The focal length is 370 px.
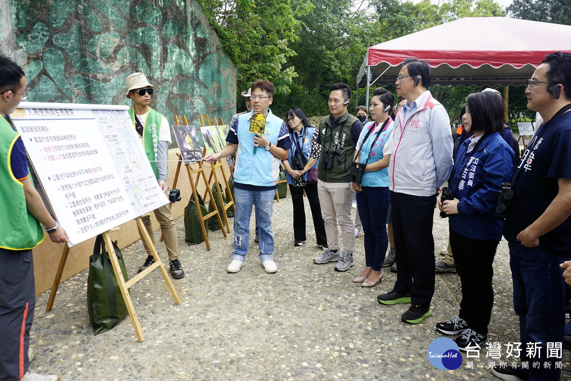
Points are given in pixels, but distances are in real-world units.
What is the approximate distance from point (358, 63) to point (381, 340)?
1660cm

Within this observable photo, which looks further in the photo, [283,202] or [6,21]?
[283,202]

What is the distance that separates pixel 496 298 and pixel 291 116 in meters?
3.41

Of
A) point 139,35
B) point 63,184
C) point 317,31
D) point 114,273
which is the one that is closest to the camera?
point 63,184

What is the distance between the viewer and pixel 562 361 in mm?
2674

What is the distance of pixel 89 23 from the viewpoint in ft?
16.3

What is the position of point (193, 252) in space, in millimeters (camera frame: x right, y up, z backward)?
(-1234, -837, -4945)

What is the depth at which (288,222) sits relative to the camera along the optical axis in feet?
21.5

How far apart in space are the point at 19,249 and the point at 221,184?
6.09 m

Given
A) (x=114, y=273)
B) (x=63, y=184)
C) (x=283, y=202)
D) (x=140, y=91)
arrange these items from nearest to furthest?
(x=63, y=184) → (x=114, y=273) → (x=140, y=91) → (x=283, y=202)

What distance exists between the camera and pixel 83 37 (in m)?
4.90

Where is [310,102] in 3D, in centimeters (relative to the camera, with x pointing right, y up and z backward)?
(111, 384, -1595)

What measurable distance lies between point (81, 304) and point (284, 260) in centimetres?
227

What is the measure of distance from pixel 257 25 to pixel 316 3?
7.61 meters

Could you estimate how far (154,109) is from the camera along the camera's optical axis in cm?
643

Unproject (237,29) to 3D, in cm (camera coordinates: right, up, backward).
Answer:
(-128, 426, -970)

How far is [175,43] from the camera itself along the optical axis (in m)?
6.87

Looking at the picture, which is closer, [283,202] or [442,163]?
[442,163]

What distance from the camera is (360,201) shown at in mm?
3893

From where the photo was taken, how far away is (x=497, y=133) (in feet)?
8.52

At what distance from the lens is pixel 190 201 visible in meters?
5.14

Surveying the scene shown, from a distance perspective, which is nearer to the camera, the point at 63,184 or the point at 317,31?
the point at 63,184

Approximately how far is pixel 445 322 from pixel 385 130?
6.13 ft
